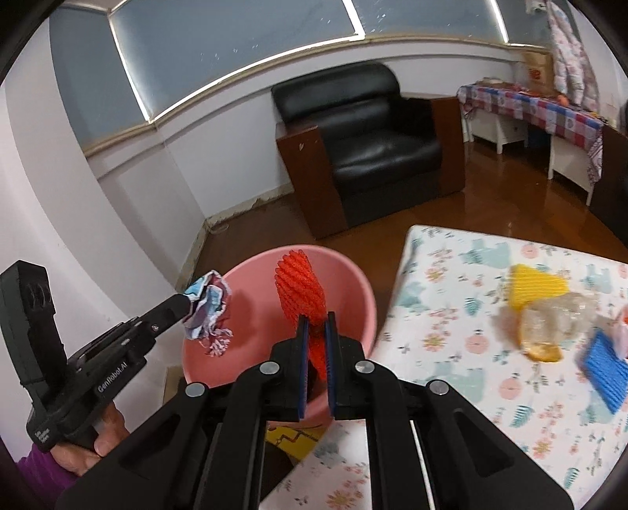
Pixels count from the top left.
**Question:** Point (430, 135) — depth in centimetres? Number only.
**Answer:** 96.5

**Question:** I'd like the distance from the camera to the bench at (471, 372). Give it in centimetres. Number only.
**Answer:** 16.4

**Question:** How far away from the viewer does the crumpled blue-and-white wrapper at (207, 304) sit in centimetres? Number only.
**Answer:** 19.6

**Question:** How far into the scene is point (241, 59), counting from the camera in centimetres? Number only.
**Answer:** 111.8

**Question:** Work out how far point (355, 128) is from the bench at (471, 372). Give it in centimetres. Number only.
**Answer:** 139.0

